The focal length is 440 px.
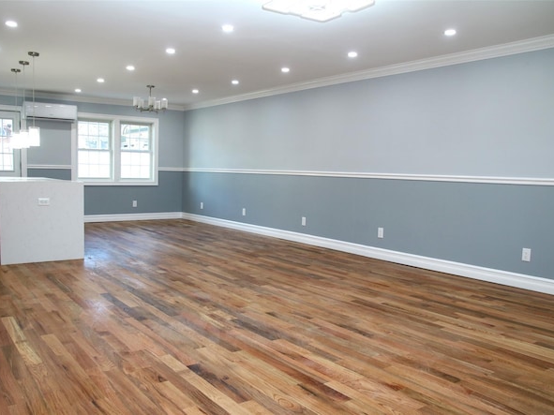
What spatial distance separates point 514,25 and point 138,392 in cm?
420

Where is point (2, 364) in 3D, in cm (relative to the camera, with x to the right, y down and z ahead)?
(-155, 89, 248)

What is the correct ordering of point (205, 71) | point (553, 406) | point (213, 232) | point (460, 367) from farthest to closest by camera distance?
point (213, 232) → point (205, 71) → point (460, 367) → point (553, 406)

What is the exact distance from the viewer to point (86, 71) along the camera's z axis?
636 centimetres

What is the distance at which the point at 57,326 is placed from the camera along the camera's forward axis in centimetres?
309

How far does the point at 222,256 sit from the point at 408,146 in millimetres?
2734

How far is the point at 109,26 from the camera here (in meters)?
4.26

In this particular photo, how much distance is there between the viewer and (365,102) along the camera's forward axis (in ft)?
19.7

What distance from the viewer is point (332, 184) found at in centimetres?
647

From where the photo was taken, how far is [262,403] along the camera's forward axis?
7.07ft

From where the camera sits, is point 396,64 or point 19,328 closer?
point 19,328

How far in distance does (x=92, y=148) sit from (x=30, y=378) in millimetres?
7418

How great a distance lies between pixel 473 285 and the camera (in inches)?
181

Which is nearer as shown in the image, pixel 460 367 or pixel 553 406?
pixel 553 406

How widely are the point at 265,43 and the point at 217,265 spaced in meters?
2.55

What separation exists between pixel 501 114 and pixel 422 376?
10.7 ft

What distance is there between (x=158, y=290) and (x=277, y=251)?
239 cm

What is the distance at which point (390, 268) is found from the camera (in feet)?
17.4

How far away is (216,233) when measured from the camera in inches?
303

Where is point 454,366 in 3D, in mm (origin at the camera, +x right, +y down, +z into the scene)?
(1054, 949, 2637)

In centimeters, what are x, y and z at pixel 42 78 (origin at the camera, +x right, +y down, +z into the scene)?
(-371, -204, 694)

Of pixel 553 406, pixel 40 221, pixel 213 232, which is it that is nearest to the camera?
pixel 553 406

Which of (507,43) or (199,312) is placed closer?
(199,312)
